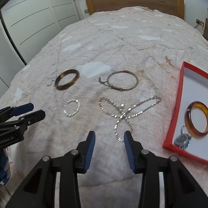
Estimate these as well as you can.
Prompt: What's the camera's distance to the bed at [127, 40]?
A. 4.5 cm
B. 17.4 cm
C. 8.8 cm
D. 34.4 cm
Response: D

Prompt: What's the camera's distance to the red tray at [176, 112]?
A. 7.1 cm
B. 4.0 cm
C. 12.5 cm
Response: C

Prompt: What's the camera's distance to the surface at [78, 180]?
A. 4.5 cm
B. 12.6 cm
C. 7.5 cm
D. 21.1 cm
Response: B

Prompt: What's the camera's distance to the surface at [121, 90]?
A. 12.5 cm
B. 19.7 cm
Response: B

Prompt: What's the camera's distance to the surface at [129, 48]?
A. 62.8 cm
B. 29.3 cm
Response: B

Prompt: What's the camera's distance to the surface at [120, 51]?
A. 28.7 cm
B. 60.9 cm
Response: A

